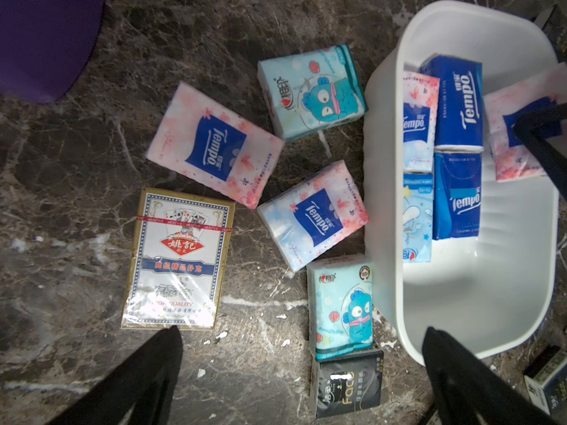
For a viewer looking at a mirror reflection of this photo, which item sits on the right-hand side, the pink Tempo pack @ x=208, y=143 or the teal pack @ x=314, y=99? The pink Tempo pack
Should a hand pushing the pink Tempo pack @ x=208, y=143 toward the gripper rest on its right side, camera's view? No
